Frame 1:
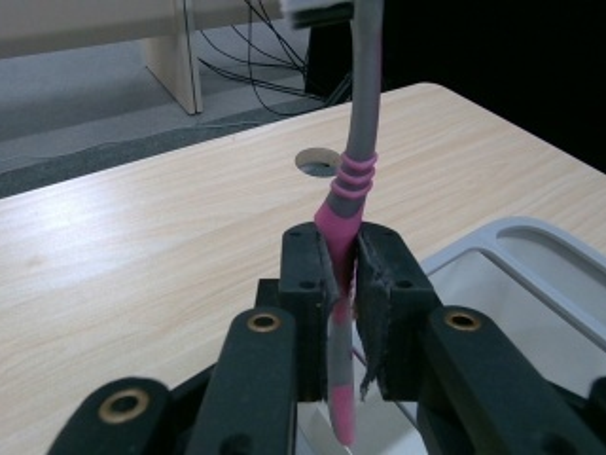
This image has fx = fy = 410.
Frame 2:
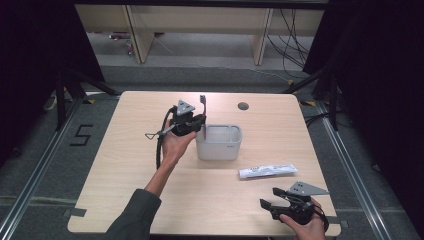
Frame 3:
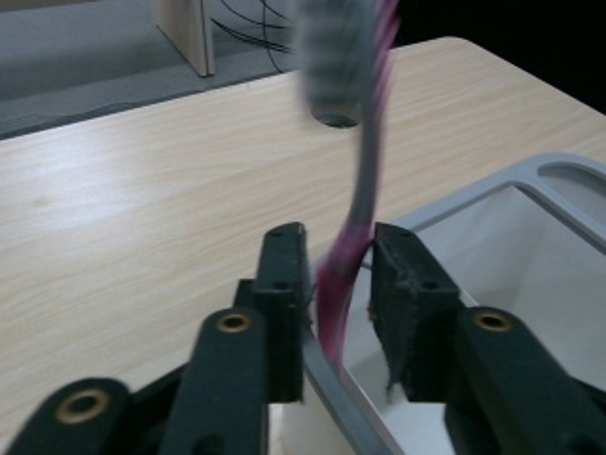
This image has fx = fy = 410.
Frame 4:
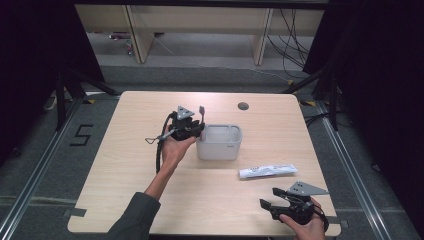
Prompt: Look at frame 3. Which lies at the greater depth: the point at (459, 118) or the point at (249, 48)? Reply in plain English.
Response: The point at (249, 48), I'd say.

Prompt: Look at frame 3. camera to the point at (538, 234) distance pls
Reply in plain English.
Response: 17.3 centimeters from the camera.

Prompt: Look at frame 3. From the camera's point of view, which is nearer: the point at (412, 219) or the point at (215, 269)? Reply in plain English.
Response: The point at (412, 219), I think.

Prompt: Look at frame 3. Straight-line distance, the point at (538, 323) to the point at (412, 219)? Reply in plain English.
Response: Roughly 12.0 centimeters in a straight line.

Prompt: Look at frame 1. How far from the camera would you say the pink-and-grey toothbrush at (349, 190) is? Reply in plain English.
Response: Roughly 9.6 centimeters.

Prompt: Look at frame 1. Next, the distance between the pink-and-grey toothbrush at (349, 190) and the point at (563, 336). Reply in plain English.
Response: Best guess: 12.8 centimeters.

